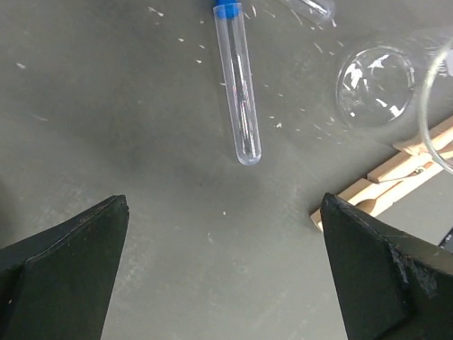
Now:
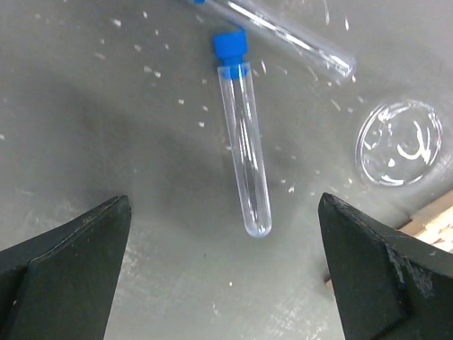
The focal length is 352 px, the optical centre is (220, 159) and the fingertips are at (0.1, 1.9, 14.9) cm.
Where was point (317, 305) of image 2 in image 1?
[303, 236]
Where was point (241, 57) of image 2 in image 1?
out of view
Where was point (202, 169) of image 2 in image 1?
[199, 102]
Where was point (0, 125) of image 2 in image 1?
[20, 56]
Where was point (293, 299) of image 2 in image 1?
[281, 230]
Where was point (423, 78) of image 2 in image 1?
[396, 26]
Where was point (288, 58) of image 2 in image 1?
[276, 2]
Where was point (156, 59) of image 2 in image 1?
[160, 0]
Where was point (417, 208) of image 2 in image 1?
[398, 141]
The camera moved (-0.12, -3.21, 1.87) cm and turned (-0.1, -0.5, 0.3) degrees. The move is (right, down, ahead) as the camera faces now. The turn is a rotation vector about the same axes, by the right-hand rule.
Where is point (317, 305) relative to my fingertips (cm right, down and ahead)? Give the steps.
In image 1: (303, 236)
Lens distortion: small
With the camera's turn undone = (303, 236) rotated by (0.1, 0.5, -0.3) degrees = (307, 235)
Parallax in y = 235 - 305 = -70 px
Pixels from centre = 235 - 159 = 76 px
Depth = (focal length · move down - pixels from centre · move ahead) / parallax = (352 · (-3.21) - 76 · 1.87) / (-70) = (-1129.92 - 142.12) / (-70) = -1272.04 / (-70) = 18.2 cm
Right of the camera = (x - centre x) · depth / focal length = (317 - 220) · 18.2 / 352 = 5.0 cm
Down from the camera = (y - centre y) · depth / focal length = (305 - 159) · 18.2 / 352 = 7.5 cm
From the fingertips = (right, down, depth) - fingertips = (5.0, 7.5, 18.2) - (0.1, 1.9, 14.9) = (4.9, 5.6, 3.3) cm
Between the fingers? no
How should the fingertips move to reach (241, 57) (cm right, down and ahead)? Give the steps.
In image 1: out of view, so can't triangulate
Estimated depth ≈ 13.4 cm
Right of the camera = (x - centre x) · depth / focal length = (241 - 220) · 13.4 / 352 = 0.8 cm
Down from the camera = (y - centre y) · depth / focal length = (57 - 159) · 13.4 / 352 = -3.9 cm
From the fingertips = (right, down, depth) - fingertips = (0.8, -3.9, 13.4) - (0.1, 1.9, 14.9) = (0.7, -5.8, -1.5) cm
Between the fingers? no
